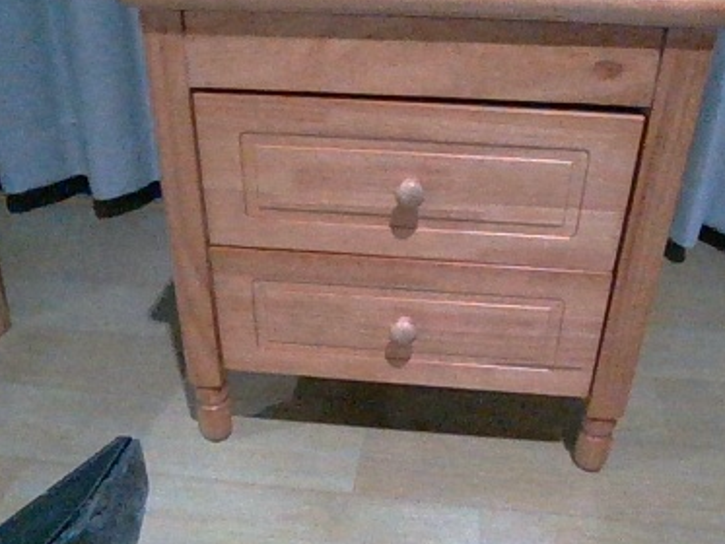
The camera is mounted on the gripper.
Question: What's the distance to the spot at <212, 243> from the camera position? Answer in cm.
Answer: 69.2

Question: What is the direct line distance between the spot at <552, 317> and the spot at <105, 510>? Answer in cm.
Answer: 63.6

Question: Estimate how far the spot at <212, 243> lies from the spot at <669, 434> in the physical scene. Answer in cm.
Answer: 55.4

